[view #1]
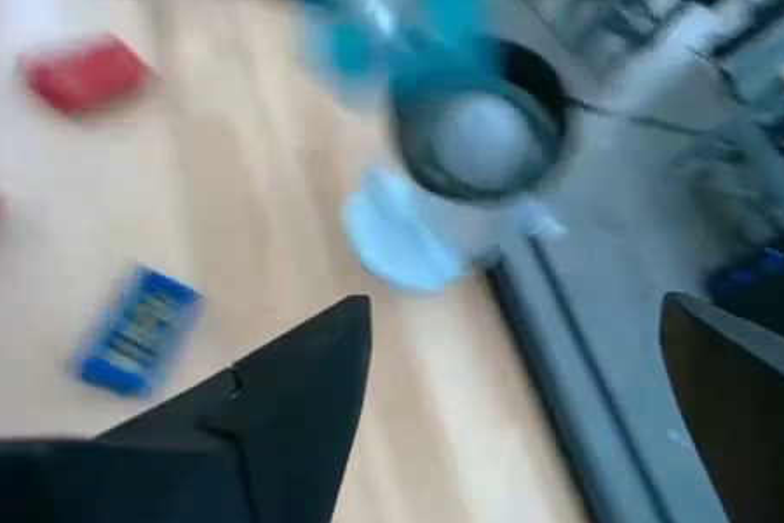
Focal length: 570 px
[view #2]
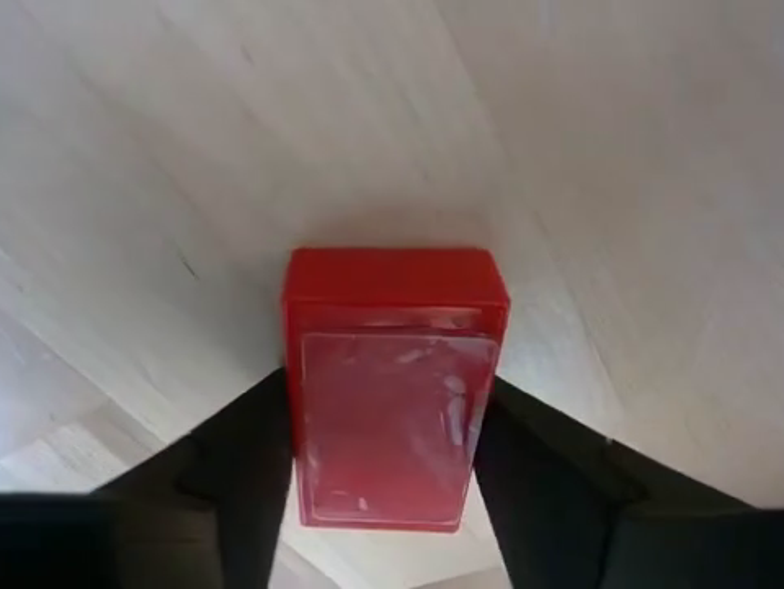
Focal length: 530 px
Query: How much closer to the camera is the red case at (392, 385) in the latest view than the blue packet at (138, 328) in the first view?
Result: 20.3 centimeters.
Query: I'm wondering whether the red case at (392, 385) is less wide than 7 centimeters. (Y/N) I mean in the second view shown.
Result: Y.
